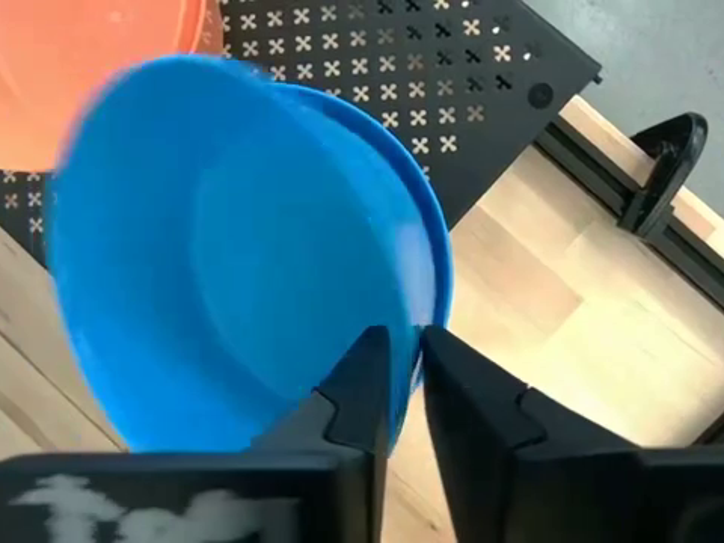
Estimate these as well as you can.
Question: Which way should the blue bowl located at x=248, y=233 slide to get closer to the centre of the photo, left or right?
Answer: Right.

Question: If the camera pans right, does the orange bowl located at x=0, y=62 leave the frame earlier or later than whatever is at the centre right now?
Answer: Earlier.

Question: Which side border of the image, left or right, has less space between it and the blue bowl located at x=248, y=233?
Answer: Left.

